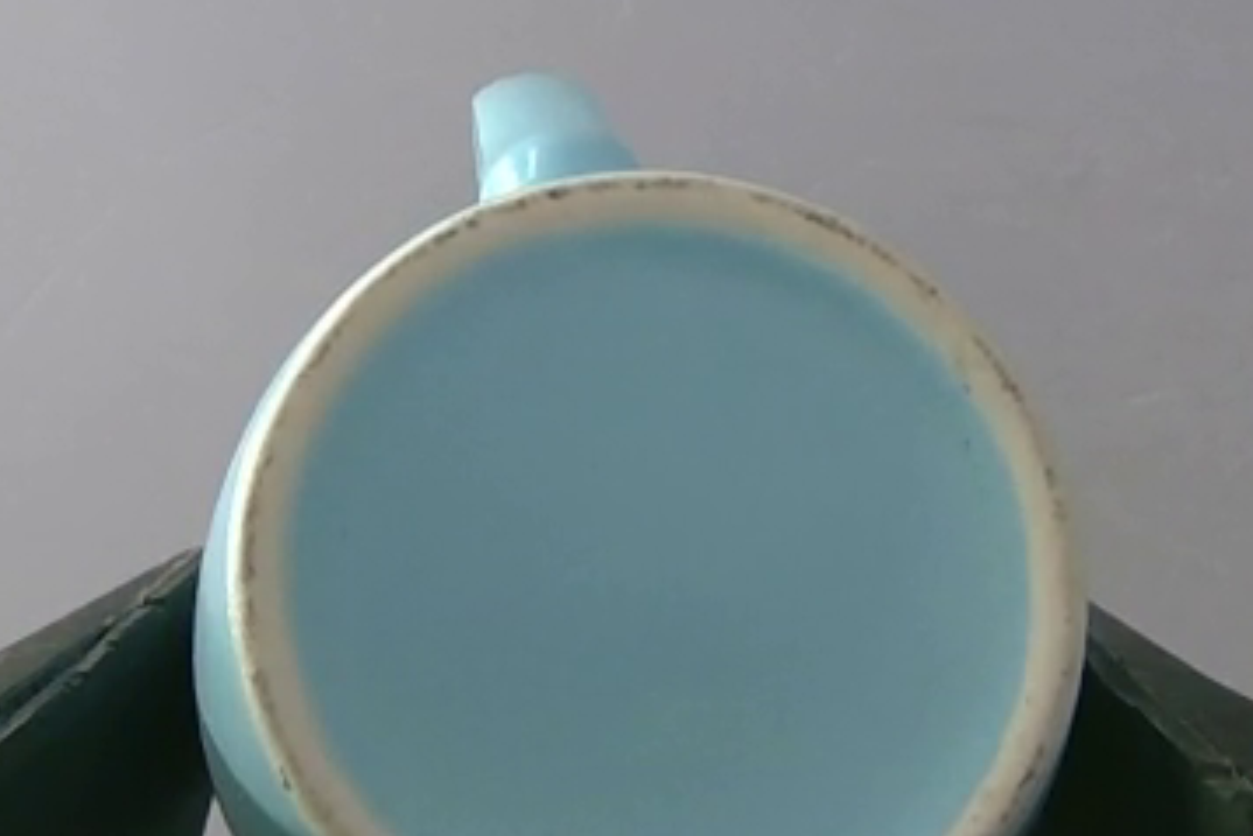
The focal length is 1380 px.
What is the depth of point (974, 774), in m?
0.086
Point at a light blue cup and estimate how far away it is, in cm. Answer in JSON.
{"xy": [645, 606], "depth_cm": 8.6}
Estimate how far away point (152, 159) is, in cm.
50.9
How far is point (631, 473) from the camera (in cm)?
9.0
